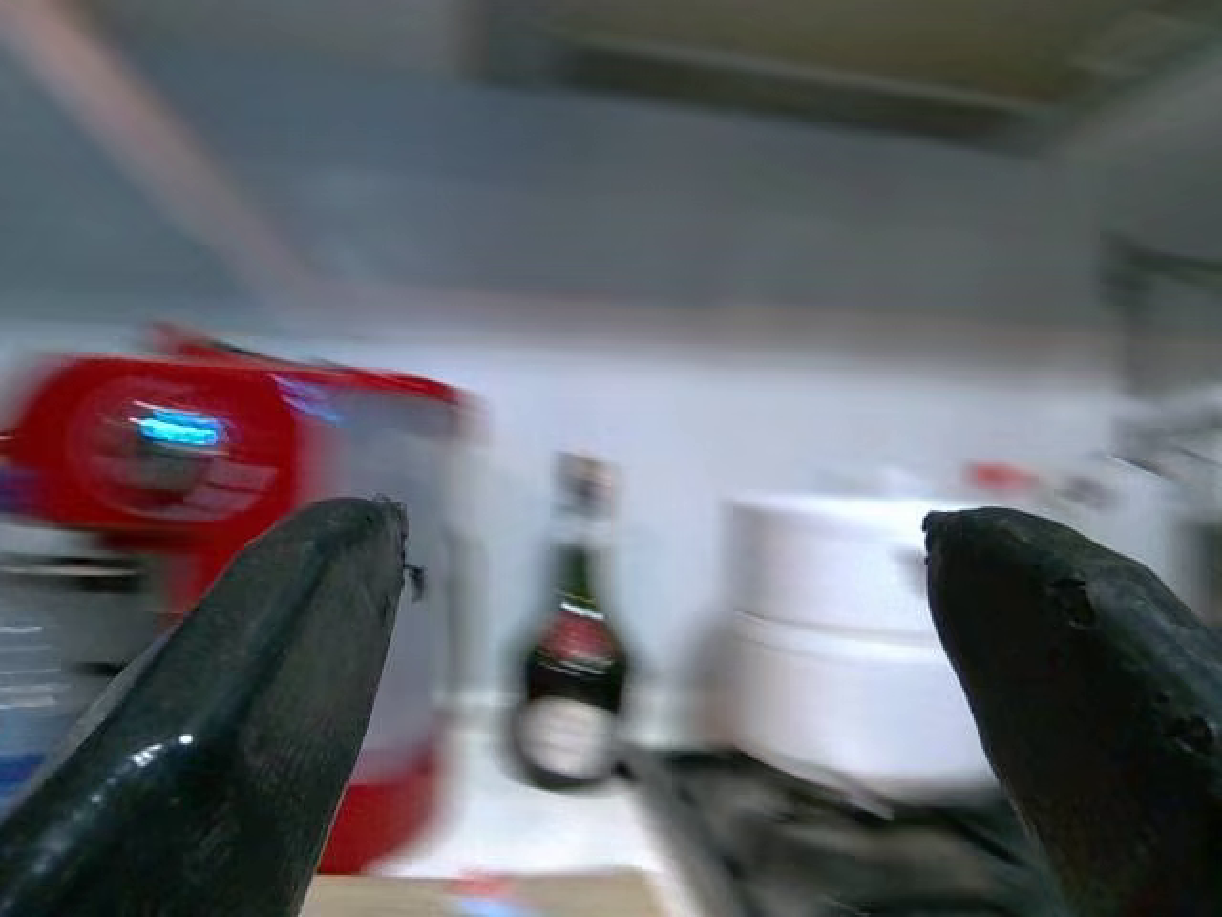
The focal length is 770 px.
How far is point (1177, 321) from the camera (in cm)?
81.5
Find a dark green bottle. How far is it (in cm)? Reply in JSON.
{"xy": [566, 721], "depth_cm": 53.1}
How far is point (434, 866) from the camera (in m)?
0.432
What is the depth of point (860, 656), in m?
0.448
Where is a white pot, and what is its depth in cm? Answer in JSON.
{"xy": [833, 707], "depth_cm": 44.9}
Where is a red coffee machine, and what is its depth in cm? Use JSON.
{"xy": [172, 457], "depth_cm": 39.3}
